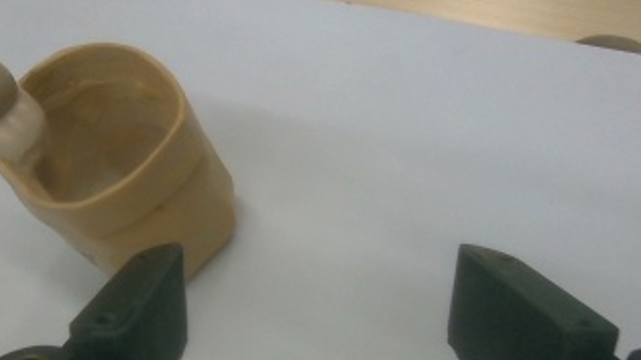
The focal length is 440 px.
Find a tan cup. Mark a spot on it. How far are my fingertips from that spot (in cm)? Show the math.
Where the fingertips would meet: pixel (313, 276), depth ~ 11.2 cm
Tan cup: pixel (127, 186), depth ~ 13.3 cm
Forward = object depth - fingertip depth = 13.3 - 11.2 = 2.1 cm
Right of the fingertips ~ -5.4 cm
Down from the fingertips ~ -2.6 cm
Straight-line distance = sqrt(forward**2 + right**2 + down**2) = sqrt(2.1**2 + (-5.4)**2 + (-2.6)**2) = 6.4 cm
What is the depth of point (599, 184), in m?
0.193
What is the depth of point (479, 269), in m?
0.088
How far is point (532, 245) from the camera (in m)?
0.184
